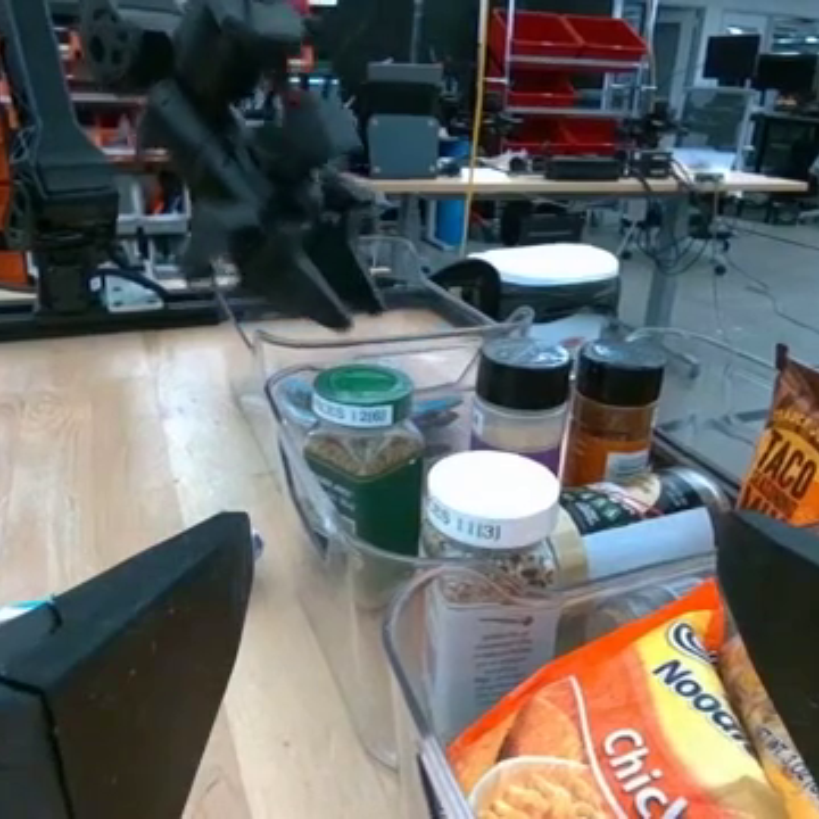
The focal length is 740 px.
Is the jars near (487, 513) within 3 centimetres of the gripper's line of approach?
No
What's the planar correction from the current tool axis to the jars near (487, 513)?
Right: 1.3 centimetres, down: 5.5 centimetres
